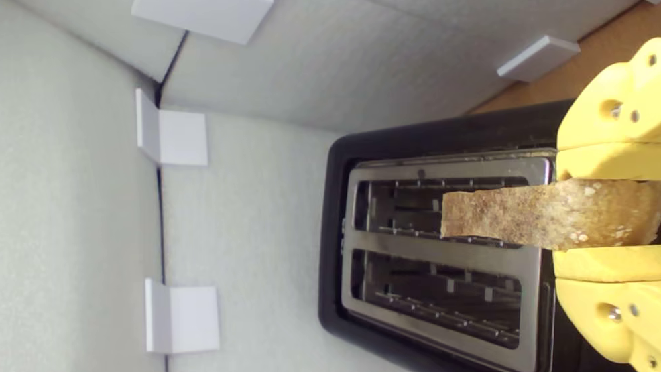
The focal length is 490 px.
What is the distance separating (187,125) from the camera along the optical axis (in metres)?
0.649

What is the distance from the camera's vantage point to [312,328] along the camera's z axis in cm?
64.4

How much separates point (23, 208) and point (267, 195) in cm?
33.5

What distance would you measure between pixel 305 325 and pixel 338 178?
0.659ft

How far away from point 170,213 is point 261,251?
127 millimetres

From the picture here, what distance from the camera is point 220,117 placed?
0.684 m

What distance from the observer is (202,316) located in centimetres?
57.5

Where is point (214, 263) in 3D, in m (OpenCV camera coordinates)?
(-0.145, 0.097, 0.607)

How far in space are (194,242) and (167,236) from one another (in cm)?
3.4

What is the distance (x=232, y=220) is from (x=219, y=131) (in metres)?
0.127

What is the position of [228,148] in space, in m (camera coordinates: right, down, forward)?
(-0.139, -0.052, 0.675)

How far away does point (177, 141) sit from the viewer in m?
0.635

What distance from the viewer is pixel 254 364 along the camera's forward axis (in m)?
0.586

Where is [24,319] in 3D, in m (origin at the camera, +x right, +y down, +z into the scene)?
(-0.229, 0.100, 0.355)

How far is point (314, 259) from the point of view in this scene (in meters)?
0.683

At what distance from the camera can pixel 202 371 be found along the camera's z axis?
1.813 ft

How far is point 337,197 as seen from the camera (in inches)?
23.29

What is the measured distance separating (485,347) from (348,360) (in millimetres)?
284
